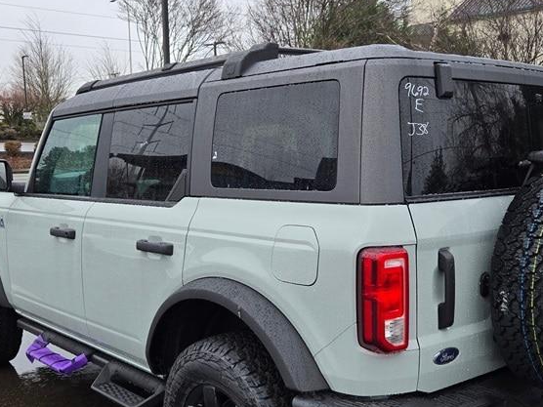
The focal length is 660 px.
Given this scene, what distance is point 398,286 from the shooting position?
2.22m

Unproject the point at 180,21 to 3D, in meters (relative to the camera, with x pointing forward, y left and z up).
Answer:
(31.01, 4.21, 8.38)

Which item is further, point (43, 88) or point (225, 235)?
point (43, 88)

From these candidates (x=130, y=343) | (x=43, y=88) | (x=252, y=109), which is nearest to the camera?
(x=252, y=109)

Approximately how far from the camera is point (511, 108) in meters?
2.83

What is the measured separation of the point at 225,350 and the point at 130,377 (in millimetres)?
958

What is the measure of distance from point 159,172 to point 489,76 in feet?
5.17

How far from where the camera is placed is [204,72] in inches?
125

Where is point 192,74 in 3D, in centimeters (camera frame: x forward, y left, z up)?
(323, 38, 62)

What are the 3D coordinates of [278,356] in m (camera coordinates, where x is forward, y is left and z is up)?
(2.36, -0.03, -0.56)

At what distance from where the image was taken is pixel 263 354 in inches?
102

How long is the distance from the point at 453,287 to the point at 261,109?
1062 mm

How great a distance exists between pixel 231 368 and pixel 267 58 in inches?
54.0

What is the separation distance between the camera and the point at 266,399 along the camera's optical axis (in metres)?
2.42

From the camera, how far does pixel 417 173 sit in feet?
7.88

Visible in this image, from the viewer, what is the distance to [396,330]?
2220mm

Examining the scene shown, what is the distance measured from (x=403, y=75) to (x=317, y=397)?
120cm

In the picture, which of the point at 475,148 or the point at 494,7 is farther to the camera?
the point at 494,7

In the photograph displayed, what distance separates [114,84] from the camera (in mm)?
3902

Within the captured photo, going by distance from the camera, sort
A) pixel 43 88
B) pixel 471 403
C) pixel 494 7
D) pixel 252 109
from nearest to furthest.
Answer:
pixel 471 403 < pixel 252 109 < pixel 494 7 < pixel 43 88

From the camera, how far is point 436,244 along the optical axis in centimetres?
231

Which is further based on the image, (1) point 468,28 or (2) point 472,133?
(1) point 468,28

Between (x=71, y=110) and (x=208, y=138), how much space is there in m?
1.47
